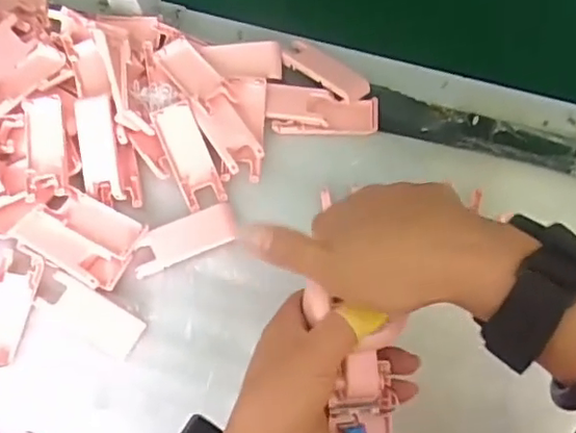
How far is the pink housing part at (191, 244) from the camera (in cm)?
58.5
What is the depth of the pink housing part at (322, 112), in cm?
62.0
